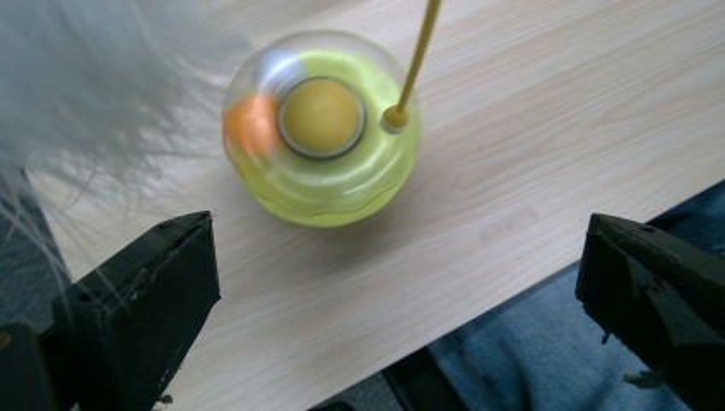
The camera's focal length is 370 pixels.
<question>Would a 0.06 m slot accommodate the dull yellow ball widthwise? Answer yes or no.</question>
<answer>Yes.</answer>
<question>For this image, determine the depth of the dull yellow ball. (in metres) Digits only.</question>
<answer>0.153</answer>
